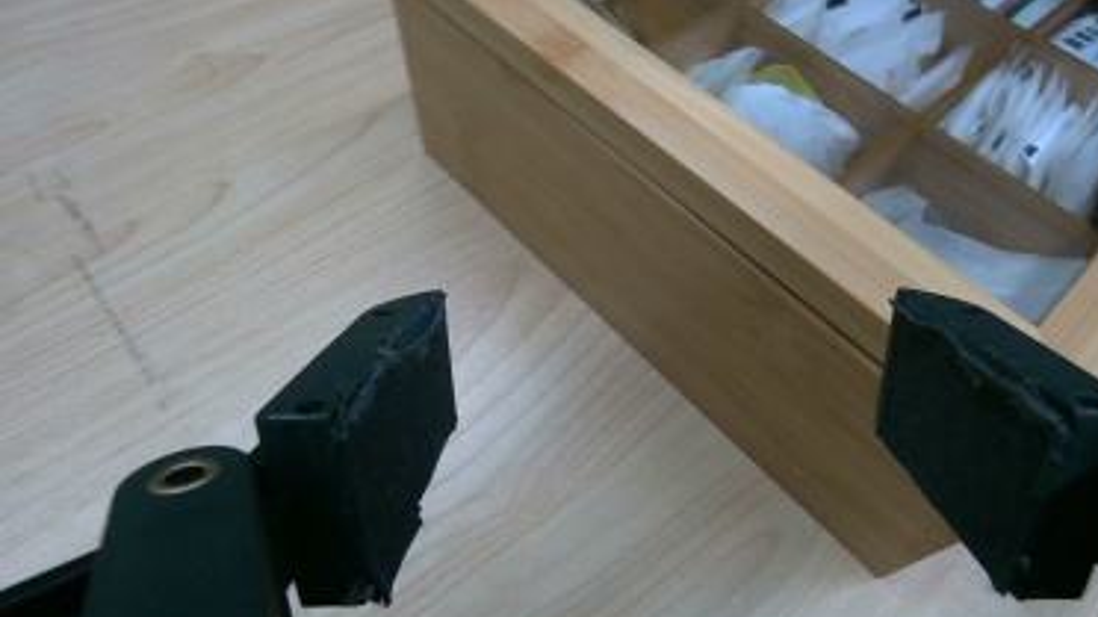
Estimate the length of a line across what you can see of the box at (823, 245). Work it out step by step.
True size ≈ 13.9 cm
Endpoints: (823, 60), (823, 521)
Size in pixels = 521 - 60 = 461 px
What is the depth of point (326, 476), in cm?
6.9
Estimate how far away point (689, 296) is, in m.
0.178
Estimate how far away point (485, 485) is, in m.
0.192
